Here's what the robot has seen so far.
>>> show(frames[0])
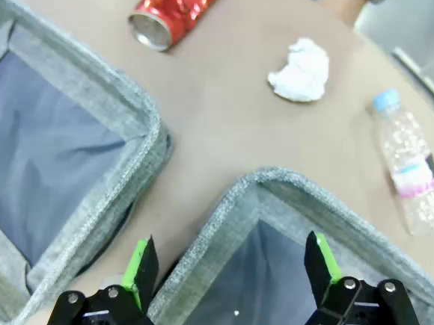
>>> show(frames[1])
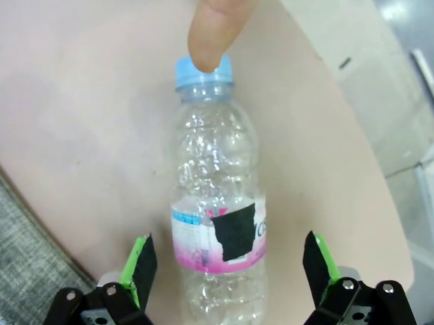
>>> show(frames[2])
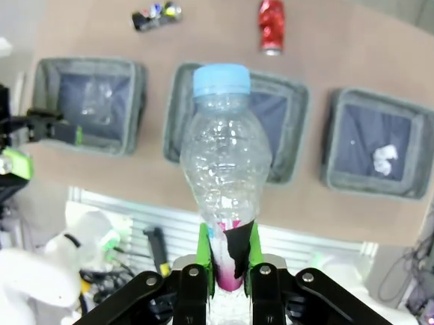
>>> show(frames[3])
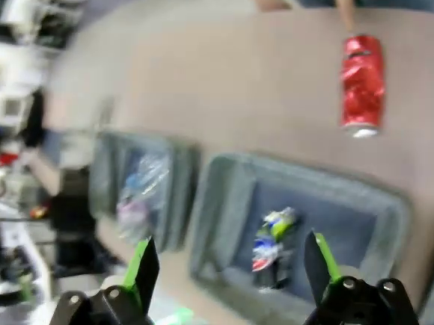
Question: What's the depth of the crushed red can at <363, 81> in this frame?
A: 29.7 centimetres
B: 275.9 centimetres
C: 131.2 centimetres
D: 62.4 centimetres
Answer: A

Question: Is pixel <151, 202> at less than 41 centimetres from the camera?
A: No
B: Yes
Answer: A

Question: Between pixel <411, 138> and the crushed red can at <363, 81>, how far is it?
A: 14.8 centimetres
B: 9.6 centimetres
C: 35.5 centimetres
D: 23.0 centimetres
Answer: B

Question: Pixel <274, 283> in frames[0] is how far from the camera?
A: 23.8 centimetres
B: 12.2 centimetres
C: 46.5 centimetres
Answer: A

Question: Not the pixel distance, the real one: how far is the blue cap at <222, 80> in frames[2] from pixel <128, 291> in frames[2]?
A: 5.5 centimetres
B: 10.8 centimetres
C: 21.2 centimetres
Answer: B

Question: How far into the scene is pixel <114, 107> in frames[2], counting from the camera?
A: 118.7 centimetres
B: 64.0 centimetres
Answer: B

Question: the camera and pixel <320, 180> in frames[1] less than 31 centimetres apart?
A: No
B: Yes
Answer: B

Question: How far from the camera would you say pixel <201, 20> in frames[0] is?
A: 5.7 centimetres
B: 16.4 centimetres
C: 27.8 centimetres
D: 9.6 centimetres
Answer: C

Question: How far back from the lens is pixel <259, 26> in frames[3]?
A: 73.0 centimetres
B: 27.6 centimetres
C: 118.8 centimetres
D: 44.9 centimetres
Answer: D

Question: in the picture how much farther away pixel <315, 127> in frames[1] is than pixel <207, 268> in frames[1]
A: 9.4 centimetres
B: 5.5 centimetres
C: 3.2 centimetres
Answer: B

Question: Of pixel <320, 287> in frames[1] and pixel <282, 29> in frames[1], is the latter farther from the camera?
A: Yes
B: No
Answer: A

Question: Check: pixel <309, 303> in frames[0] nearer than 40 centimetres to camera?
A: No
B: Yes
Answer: B

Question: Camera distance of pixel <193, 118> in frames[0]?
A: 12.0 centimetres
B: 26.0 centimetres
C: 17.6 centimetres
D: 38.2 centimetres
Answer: B

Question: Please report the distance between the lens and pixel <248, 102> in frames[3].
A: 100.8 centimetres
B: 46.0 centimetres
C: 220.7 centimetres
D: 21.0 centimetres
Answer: B

